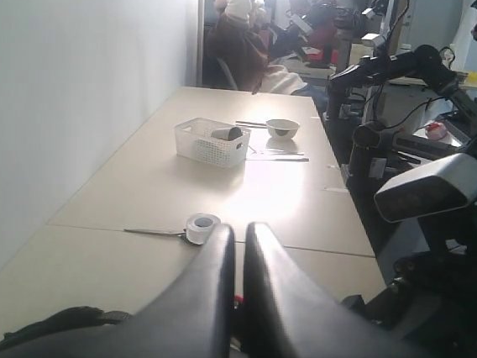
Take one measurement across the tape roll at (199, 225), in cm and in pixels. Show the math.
True size ~ 6.0 cm
Edges: (189, 239), (209, 214)
Size in the image = sqrt((209 - 189)**2 + (239 - 214)**2) = 32 px
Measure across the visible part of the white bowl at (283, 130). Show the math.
True size ~ 9.1 cm
Edges: (268, 130), (297, 130)
Size in the image = 297 - 268 = 29 px
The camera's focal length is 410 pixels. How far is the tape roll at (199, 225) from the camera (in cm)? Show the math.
Distance from the camera = focal length * true size / size in the image = 410 * 6.0 / 32 = 76.9 cm
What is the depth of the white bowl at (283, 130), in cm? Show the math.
Distance from the camera = focal length * true size / size in the image = 410 * 9.1 / 29 = 128.7 cm
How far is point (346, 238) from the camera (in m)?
0.81
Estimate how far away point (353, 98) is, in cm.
143.2
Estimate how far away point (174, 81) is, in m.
1.71
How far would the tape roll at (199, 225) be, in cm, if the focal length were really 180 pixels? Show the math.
Distance from the camera = focal length * true size / size in the image = 180 * 6.0 / 32 = 33.8 cm
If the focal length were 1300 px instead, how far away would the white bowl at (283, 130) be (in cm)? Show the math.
Distance from the camera = focal length * true size / size in the image = 1300 * 9.1 / 29 = 407.9 cm
